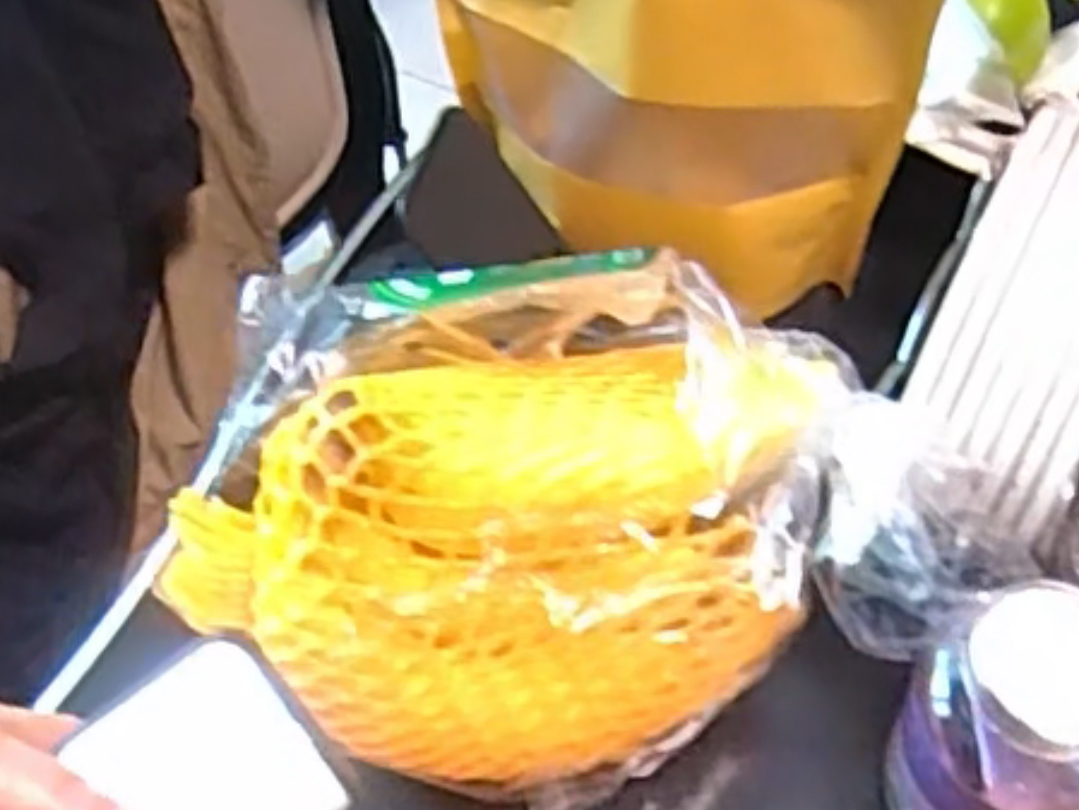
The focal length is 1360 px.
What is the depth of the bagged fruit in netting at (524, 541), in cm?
47.2
